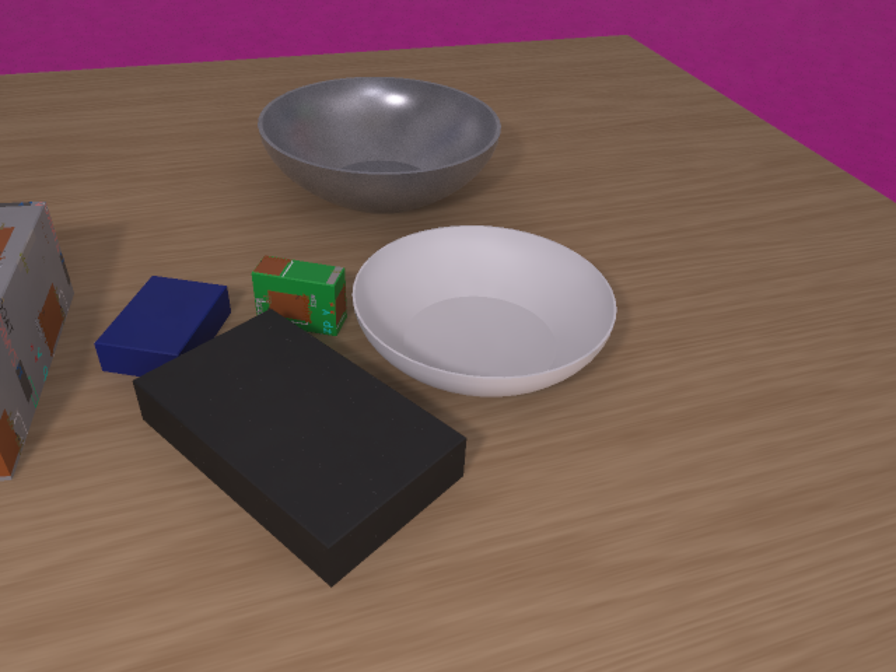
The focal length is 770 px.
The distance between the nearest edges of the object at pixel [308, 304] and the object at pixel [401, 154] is 4 inches.
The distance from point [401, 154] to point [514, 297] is 9 inches.
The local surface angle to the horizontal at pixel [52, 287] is 90 deg.
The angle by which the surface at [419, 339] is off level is 0 deg.
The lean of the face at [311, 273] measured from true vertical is 89 deg.
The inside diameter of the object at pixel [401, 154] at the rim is 7 inches.
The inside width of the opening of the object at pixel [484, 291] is 6 inches.
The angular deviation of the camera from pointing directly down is 52 deg.
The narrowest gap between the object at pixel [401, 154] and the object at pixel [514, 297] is 2 inches.
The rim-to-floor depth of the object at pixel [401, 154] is 2 inches.
